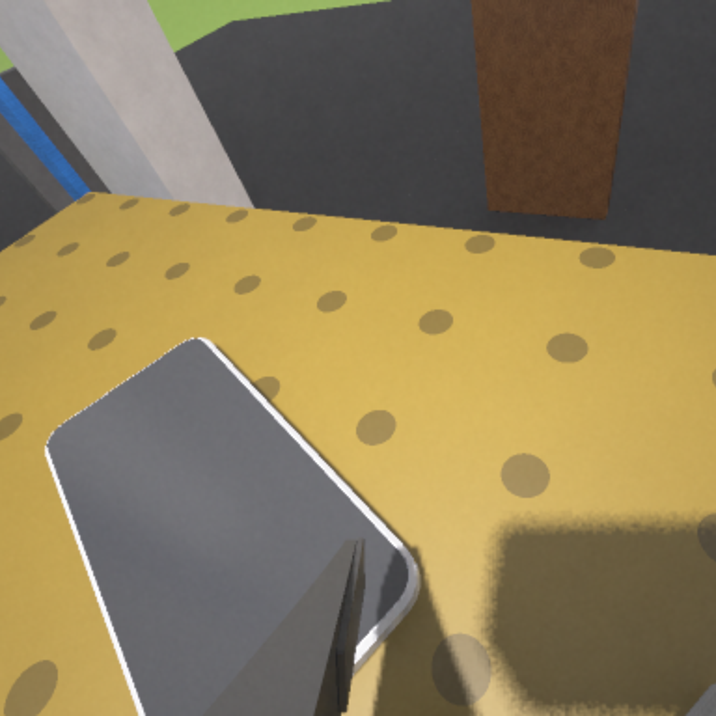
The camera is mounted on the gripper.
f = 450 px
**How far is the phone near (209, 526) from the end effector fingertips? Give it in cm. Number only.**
11.3

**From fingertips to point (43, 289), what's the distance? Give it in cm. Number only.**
32.9

